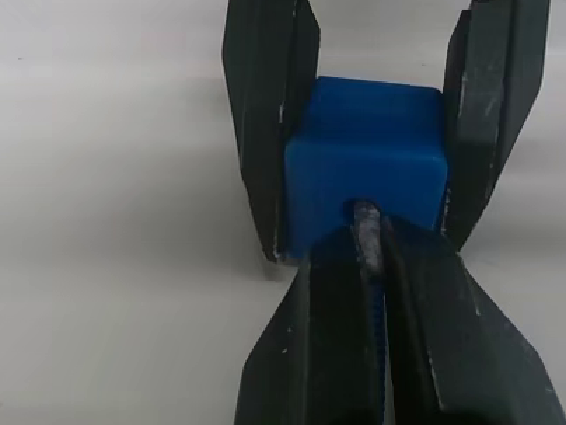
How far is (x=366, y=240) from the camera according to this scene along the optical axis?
0.295ft

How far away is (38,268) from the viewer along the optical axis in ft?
0.392

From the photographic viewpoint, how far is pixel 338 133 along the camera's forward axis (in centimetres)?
9.9

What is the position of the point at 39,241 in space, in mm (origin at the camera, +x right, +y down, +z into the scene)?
(-53, 6, 125)

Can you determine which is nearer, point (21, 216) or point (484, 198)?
point (484, 198)

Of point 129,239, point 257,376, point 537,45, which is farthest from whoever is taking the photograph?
point 129,239

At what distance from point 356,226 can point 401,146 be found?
16mm

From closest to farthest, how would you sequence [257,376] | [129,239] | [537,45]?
[257,376], [537,45], [129,239]

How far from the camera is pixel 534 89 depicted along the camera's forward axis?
0.314 ft

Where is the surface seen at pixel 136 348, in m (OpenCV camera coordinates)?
(-0.027, 0.025, 0.103)

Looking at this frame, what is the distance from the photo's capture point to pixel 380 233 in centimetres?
9.1

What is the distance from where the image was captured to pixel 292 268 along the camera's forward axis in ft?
0.379

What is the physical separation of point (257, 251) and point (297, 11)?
49mm

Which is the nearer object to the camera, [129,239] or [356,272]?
[356,272]

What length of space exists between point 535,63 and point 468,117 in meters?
0.016

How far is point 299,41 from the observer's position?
10.5 centimetres

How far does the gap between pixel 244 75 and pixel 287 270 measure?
40 mm

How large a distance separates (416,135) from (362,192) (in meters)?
0.014

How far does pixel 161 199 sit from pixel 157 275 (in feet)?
0.076

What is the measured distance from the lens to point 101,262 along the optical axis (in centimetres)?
11.9

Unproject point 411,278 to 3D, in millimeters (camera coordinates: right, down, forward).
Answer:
(17, 9, 74)

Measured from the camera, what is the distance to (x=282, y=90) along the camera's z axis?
10.2 cm

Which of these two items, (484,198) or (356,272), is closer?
(356,272)
